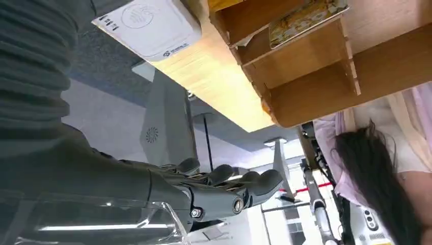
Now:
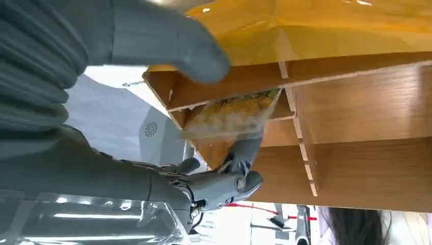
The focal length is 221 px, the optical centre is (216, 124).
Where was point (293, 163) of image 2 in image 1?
[329, 81]
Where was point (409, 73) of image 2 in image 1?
out of view
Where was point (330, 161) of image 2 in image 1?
[360, 67]
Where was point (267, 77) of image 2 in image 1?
out of view
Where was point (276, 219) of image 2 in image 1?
[286, 196]
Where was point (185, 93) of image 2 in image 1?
[243, 26]
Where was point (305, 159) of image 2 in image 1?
[350, 57]
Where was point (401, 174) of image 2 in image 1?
[421, 54]
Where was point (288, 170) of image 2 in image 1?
[326, 87]
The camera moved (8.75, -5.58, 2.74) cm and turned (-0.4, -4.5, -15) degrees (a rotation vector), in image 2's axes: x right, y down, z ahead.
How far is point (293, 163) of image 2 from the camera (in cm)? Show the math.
Same point in image 1: (329, 81)
Lens distortion: small
Corrected for the turn = (329, 81) rotated by (0.4, 4.5, 15) degrees = (360, 112)
Shift in x = 360 - 293 = 67 px
Pixels from centre = 360 - 216 = 144 px
Depth = (focal length * move right - pixels from centre * move ahead) / shift = (221 * 8.75 - 144 * 2.74) / 67 = (1933.75 - 394.56) / 67 = 1539.19 / 67 = 23.0 cm
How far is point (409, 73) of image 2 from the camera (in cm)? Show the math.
Same point in image 1: out of view, so can't triangulate
Depth ~ 14.9 cm
